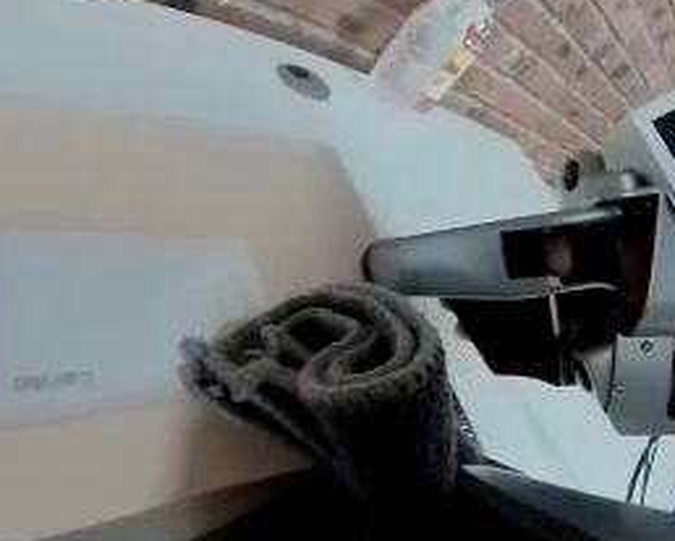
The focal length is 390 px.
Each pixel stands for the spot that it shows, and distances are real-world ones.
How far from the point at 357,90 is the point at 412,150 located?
9.5 centimetres

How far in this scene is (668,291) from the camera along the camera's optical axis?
0.118 meters

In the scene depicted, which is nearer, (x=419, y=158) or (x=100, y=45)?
(x=100, y=45)

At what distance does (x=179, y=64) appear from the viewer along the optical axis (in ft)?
0.959

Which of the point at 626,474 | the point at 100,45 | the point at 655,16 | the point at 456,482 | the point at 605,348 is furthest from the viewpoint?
the point at 655,16

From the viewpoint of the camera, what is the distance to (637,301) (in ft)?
0.437

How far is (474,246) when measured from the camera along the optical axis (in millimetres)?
148

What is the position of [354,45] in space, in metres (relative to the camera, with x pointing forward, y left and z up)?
(0.446, -0.015, 0.275)

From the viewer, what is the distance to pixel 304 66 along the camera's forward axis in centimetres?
39.4

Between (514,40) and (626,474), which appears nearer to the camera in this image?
(626,474)

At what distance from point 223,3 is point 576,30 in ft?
1.716

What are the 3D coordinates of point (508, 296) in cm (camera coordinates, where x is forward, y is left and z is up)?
(14.7, -6.8, -1.0)

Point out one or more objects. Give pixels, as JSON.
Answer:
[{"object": "rolled dark cloth", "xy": [336, 369]}]

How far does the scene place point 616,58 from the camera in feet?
1.892

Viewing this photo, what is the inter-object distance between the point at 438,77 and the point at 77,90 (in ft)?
1.187

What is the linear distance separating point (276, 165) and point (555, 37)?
0.581 meters

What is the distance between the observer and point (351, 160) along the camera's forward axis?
0.340m

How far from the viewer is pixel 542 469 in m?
0.253
